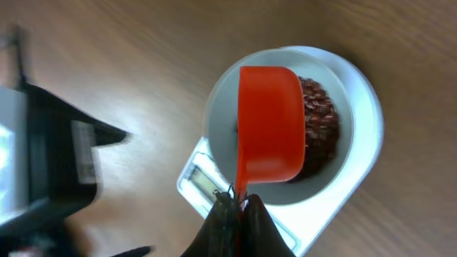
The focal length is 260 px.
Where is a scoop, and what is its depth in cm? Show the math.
Pixel: (272, 123)
Endpoints: (269, 182), (273, 67)
Span in the image = √((273 − 269)² + (182 − 67)²) = 115 px
Real span ≈ 5.5 cm
Depth = focal length × real span ÷ span in the image = 260 × 5.5 ÷ 115 = 12.4 cm
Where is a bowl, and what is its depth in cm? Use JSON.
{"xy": [277, 193], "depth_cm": 21.2}
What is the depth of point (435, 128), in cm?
22.7
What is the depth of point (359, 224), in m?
0.245
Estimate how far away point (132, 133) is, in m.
0.383
